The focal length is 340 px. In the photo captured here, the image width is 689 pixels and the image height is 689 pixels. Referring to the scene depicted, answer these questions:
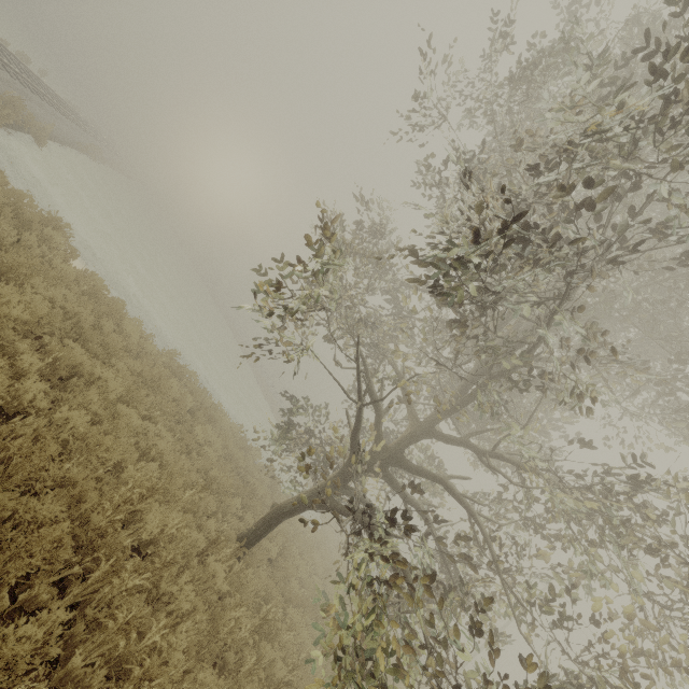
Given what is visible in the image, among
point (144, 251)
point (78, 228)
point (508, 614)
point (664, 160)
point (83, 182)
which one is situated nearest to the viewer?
point (664, 160)

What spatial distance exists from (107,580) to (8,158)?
45.1ft

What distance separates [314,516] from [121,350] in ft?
58.1

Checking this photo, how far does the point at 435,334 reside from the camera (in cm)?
1109

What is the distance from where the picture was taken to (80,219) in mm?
15008

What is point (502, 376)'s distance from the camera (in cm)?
718

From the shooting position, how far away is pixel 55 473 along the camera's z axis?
425 centimetres

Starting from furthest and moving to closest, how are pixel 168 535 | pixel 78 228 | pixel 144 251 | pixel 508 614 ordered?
pixel 144 251
pixel 78 228
pixel 508 614
pixel 168 535

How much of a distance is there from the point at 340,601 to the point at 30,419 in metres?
5.16

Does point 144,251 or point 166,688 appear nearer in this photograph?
point 166,688

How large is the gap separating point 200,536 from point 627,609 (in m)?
6.48

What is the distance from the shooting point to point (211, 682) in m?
4.44

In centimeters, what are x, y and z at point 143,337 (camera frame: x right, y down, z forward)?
(-642, -22, 1102)

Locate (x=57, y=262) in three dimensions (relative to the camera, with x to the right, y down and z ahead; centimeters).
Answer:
(-658, -189, 791)

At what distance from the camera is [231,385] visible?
25125 millimetres

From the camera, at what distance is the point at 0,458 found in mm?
3863

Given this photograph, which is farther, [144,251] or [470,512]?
[144,251]

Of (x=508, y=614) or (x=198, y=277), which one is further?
(x=198, y=277)

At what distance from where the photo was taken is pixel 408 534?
427 cm

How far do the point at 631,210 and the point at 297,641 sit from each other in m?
9.91

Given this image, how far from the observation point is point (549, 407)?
1177 cm

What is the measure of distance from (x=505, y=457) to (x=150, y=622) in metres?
6.81
